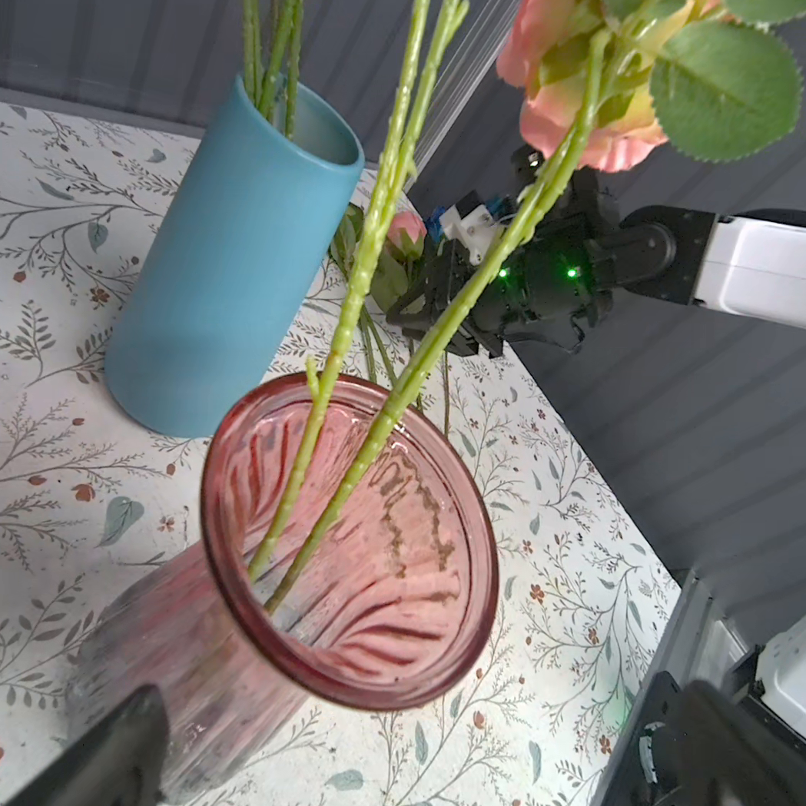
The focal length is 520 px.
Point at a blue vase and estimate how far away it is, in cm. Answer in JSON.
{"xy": [238, 250], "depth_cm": 26.7}
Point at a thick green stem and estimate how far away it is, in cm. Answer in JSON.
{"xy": [545, 190], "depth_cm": 15.8}
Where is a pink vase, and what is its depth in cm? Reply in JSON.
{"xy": [412, 605], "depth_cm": 17.6}
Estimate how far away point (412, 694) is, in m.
0.133
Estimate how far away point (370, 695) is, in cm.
12.7
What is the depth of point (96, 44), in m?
0.469
